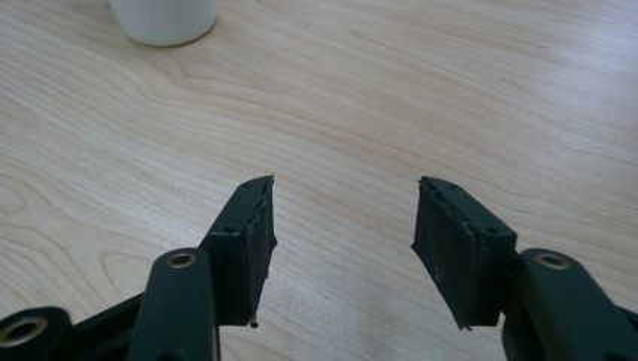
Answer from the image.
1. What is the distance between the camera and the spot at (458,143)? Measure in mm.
Depth: 189 mm.
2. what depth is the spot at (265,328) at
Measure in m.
0.129 m.
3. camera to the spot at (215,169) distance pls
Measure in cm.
The spot at (215,169) sits about 17.5 cm away.
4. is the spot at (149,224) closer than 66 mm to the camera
no
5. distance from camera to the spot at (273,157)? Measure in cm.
About 18.1 cm from the camera.
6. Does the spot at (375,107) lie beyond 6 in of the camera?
yes
